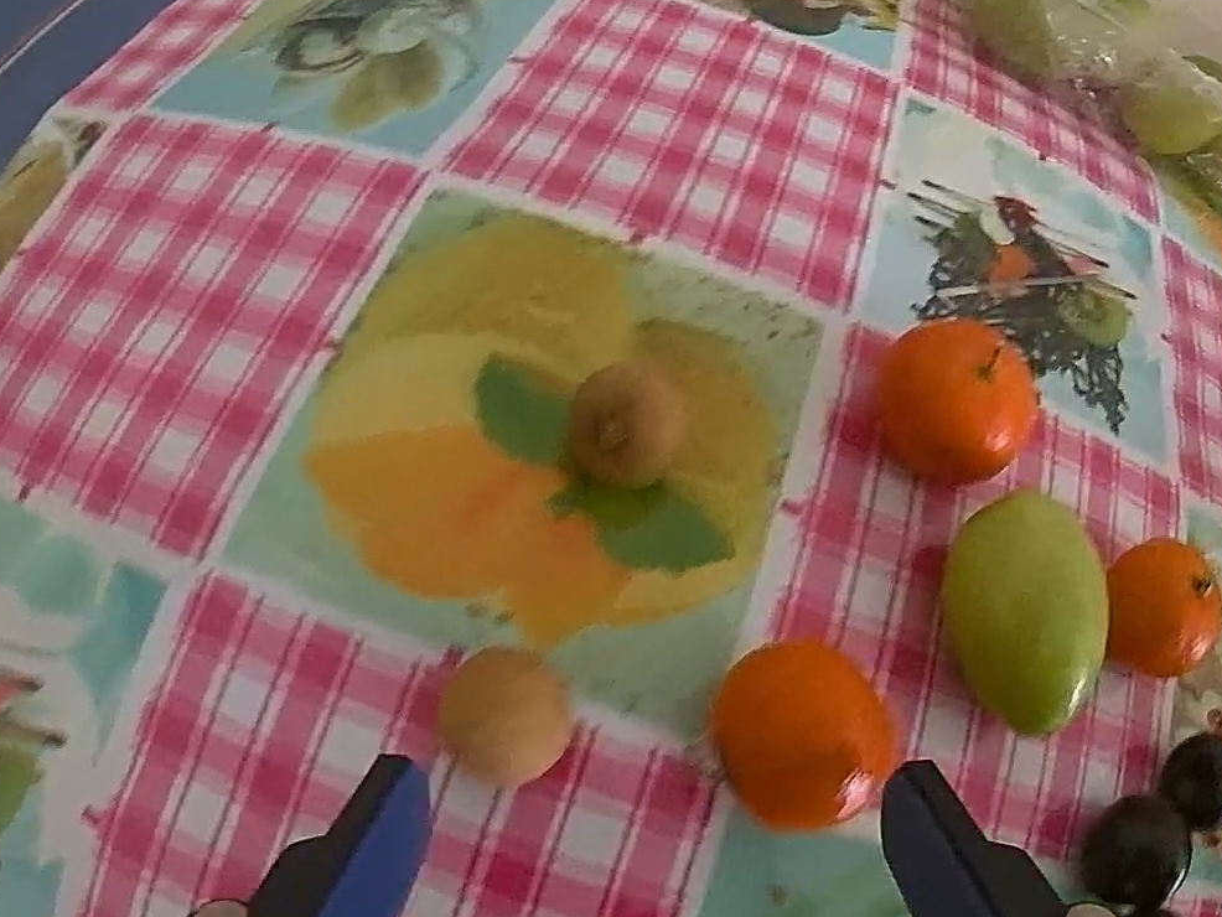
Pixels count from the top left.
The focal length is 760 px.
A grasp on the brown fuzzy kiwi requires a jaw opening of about 2.5 cm.
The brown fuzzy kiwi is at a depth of 13.0 cm.
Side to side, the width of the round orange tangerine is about 3.2 cm.
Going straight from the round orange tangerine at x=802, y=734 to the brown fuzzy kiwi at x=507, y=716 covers 5.1 cm.
